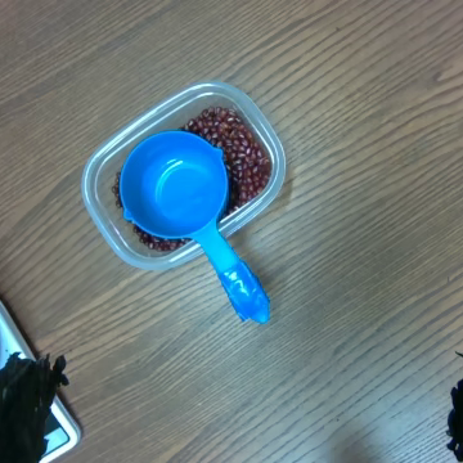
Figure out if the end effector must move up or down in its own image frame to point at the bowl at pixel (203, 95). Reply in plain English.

That's a move up.

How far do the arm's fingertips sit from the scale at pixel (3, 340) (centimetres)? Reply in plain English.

It measures 39.4 cm.

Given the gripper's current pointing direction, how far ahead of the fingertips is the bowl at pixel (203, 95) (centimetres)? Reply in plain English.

Approx. 28.9 cm.

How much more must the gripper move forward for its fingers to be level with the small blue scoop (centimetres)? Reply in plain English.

Approx. 28.8 cm.

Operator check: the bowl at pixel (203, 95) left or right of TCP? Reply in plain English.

Should be left.

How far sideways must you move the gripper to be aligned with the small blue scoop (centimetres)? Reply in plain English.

7.7 cm left to line up with the small blue scoop.

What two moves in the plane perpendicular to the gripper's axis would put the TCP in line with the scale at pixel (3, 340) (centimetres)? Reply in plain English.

To line the gripper up with the scale at pixel (3, 340) in its own frame, it should move 24.6 cm left and 19.0 cm down.

